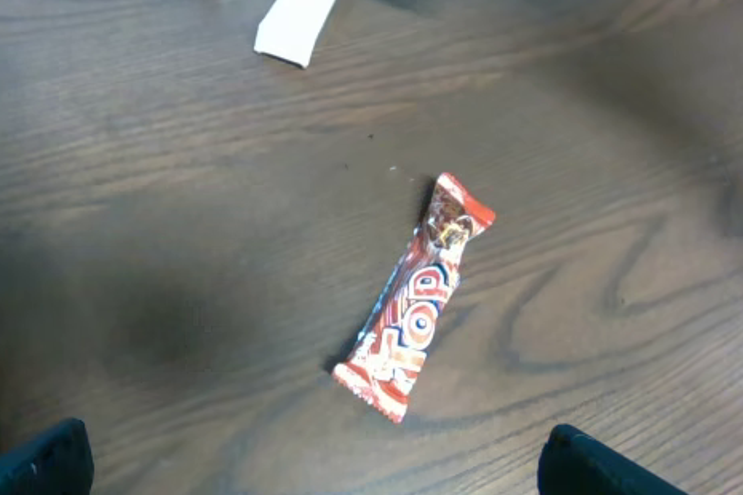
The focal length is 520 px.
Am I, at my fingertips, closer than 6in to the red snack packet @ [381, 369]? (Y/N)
N
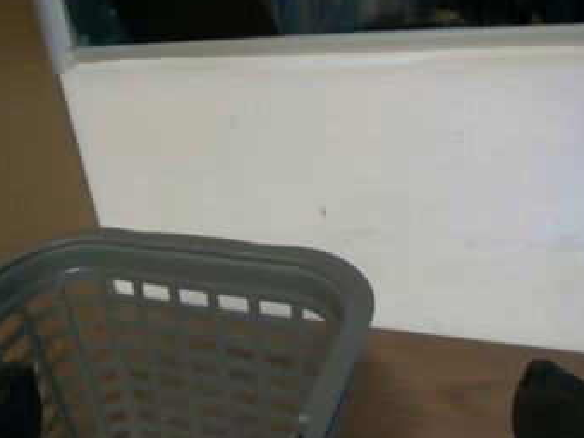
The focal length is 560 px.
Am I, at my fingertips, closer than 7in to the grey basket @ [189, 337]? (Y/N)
N
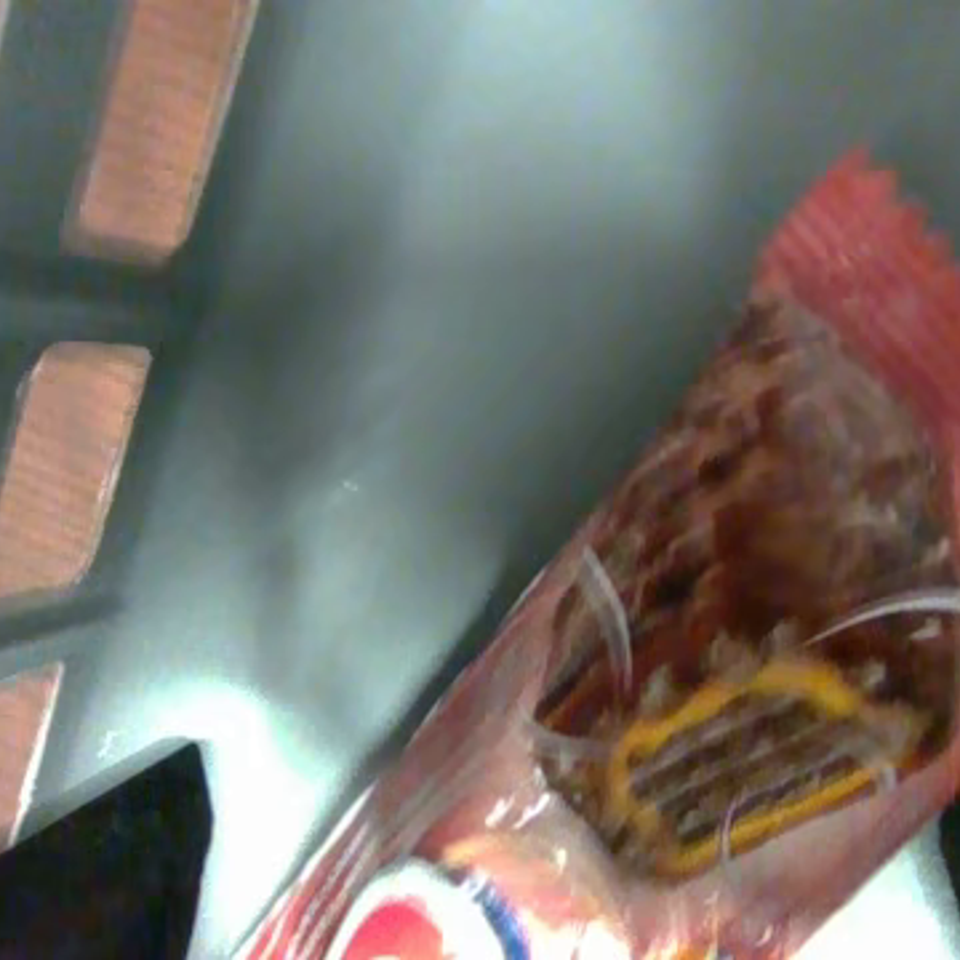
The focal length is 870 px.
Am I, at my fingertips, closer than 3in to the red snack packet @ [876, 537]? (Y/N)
Y
